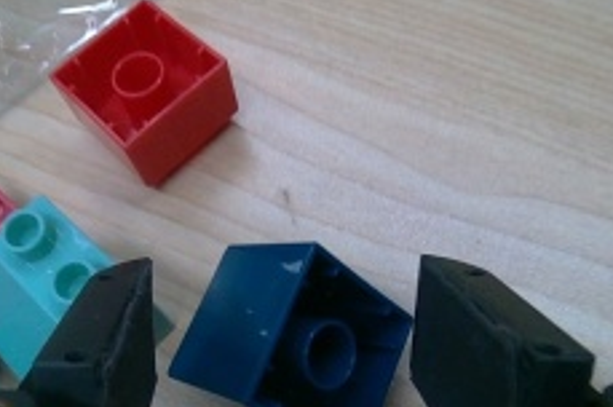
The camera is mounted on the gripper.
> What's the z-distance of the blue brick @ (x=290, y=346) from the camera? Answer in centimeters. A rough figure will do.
11 centimeters.
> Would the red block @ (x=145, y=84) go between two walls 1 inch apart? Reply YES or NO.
NO.
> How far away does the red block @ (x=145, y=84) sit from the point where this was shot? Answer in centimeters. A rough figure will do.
14 centimeters.
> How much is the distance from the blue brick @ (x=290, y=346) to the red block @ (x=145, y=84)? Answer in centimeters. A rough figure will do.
8 centimeters.
